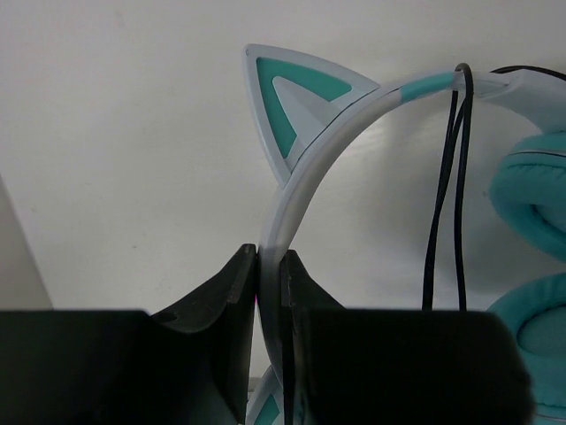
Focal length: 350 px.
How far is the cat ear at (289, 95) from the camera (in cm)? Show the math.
True size ≈ 4.0 cm
Endpoints: (244, 51), (324, 129)
Size in the image = √((324 - 244)² + (129 - 51)²) = 112 px
Distance = focal length · true size / size in the image = 350 · 4.0 / 112 = 12.5 cm
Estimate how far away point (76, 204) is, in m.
0.41
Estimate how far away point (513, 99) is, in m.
0.14
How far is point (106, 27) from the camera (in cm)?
32.6
